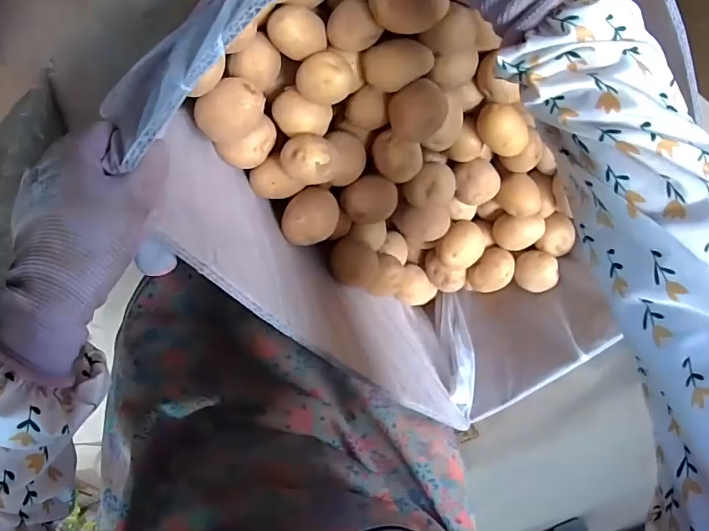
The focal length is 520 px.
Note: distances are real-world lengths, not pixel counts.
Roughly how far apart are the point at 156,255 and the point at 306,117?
0.167 metres

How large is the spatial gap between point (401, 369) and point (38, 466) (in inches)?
13.01

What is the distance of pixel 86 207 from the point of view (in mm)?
211

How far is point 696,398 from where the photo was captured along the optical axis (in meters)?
0.176

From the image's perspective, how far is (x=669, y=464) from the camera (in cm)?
19.0

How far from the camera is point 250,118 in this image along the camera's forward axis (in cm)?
34.9

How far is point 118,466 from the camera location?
40.5cm

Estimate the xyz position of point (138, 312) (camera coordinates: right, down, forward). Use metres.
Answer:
(-0.223, 0.043, 0.501)

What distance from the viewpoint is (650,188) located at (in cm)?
20.0

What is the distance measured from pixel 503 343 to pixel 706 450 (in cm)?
35.9

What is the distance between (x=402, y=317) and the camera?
55.5 cm

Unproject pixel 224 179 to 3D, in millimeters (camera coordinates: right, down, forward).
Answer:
(-96, -67, 378)

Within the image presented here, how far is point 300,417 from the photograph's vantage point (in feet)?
1.538

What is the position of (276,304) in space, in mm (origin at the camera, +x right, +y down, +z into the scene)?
(-51, 25, 338)

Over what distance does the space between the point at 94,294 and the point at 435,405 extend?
0.346 m

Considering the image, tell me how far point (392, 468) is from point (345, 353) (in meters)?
0.155

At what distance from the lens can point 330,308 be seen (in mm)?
423
